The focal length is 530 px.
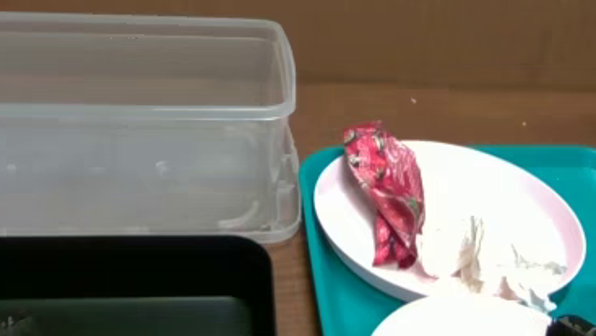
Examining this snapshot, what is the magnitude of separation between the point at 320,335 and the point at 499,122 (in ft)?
1.13

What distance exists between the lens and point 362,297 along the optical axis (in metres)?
0.33

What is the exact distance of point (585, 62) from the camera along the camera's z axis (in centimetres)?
62.0

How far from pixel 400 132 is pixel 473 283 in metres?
0.22

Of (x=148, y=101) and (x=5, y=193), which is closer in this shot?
(x=5, y=193)

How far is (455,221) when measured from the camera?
15.36 inches

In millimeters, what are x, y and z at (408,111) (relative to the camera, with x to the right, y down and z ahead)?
(117, -61, 561)

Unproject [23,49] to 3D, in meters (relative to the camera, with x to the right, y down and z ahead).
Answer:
(-0.236, -0.102, 0.446)

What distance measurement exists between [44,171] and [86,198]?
0.105 feet

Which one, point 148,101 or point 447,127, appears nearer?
point 148,101

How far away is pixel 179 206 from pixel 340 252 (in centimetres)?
11.1

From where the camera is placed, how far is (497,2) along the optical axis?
576 mm

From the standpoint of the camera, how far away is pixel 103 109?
299mm

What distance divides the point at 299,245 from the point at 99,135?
0.496 ft

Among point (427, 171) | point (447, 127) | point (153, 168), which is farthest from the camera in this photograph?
point (447, 127)

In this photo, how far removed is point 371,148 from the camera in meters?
0.41

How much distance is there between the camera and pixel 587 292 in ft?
1.12

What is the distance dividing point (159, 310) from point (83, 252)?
2.18 inches

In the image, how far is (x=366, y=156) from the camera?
1.324 ft

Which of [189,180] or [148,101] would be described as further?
[148,101]

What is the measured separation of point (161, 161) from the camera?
1.075 ft

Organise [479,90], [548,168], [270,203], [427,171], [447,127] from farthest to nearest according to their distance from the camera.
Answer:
[479,90]
[447,127]
[548,168]
[427,171]
[270,203]

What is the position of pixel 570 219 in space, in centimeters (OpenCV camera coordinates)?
(19.3, 3.7, 37.4)
